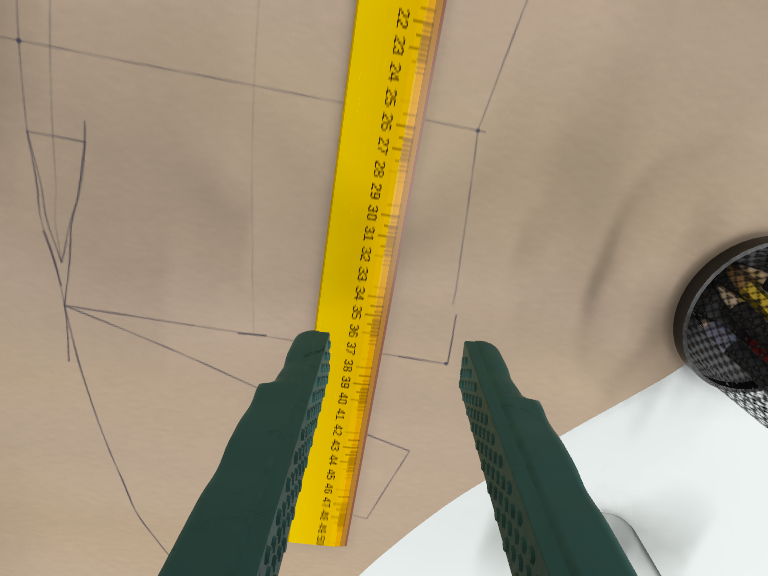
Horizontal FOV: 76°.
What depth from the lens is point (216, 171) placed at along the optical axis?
0.721 feet

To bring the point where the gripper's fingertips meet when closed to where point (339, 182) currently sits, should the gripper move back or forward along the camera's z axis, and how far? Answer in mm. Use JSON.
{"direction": "forward", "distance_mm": 54}

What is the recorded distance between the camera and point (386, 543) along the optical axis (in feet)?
0.98

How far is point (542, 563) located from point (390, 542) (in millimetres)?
245

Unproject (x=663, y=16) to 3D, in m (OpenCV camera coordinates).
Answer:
(0.114, -0.111, 0.202)

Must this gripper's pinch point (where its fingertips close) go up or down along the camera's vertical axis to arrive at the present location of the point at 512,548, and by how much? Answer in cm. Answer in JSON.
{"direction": "down", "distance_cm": 2.6}

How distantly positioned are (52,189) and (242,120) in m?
0.09

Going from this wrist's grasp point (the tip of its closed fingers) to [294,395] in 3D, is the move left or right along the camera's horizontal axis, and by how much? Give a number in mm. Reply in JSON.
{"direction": "left", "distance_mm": 26}

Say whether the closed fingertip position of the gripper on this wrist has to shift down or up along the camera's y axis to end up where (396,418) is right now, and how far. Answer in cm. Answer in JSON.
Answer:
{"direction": "down", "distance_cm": 4.7}

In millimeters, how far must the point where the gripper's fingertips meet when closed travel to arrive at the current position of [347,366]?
91

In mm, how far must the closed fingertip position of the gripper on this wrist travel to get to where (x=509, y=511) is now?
75

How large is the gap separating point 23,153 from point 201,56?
0.297ft

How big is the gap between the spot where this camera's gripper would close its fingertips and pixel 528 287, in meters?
0.10

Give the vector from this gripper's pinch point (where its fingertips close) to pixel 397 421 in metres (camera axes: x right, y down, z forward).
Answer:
(0.003, 0.049, 0.102)

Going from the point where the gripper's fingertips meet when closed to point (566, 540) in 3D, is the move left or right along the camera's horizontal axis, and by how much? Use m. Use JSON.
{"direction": "right", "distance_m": 0.026}

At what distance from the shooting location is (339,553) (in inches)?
11.84

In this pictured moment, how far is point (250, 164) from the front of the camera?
219 millimetres

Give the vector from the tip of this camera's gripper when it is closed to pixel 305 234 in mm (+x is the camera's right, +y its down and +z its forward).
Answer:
(-41, -49, 64)

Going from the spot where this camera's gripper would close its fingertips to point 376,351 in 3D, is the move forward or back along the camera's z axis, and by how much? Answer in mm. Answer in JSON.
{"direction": "forward", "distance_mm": 85}

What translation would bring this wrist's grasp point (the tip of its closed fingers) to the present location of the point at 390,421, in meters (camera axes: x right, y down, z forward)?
(0.000, 0.049, 0.102)
